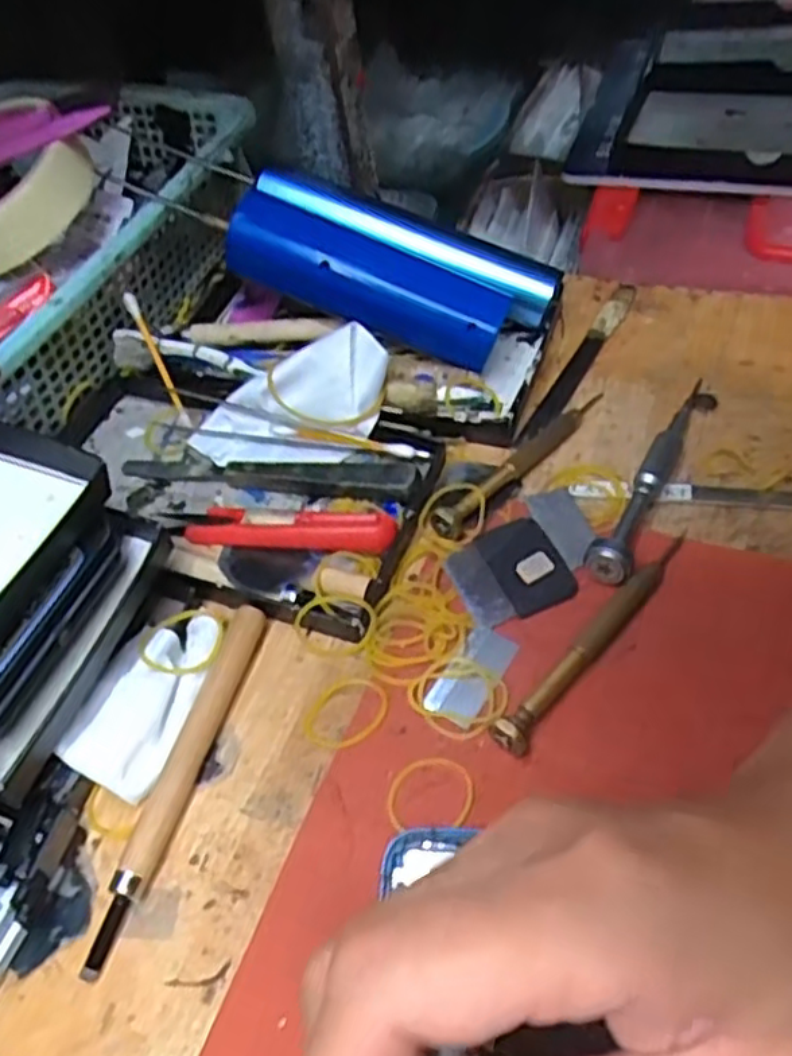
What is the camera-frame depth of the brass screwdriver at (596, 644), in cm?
29.6
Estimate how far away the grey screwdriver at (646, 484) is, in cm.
34.0
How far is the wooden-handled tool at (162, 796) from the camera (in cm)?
28.6
